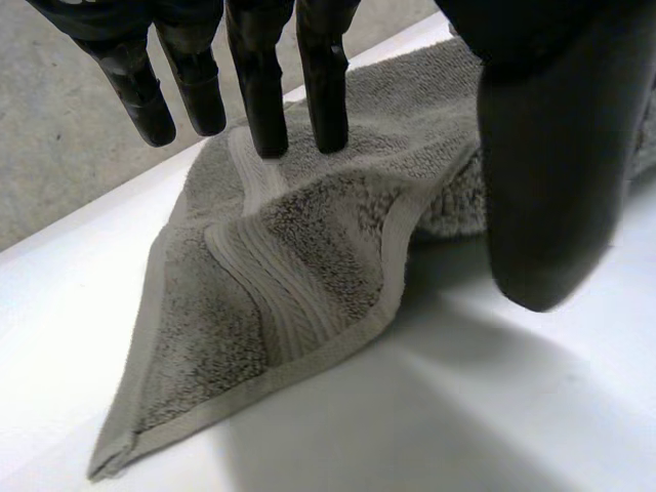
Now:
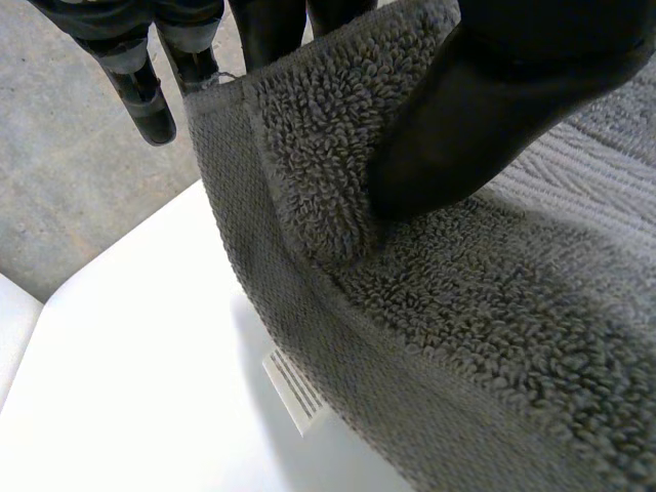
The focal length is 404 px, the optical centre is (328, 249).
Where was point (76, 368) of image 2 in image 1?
out of view
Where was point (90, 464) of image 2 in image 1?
out of view
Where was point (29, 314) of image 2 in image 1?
out of view
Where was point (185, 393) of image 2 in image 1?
out of view
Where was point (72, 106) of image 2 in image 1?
out of view
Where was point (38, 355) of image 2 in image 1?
out of view
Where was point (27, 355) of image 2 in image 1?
out of view
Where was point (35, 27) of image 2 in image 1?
out of view
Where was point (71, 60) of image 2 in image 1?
out of view
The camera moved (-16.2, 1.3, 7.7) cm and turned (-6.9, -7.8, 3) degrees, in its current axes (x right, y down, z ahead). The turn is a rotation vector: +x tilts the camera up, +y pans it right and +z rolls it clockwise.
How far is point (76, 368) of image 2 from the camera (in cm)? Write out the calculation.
Same point in image 1: out of view, so can't triangulate
Depth ~ 32.5 cm
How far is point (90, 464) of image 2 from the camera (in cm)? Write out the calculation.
Same point in image 1: out of view, so can't triangulate
Depth ~ 23.2 cm
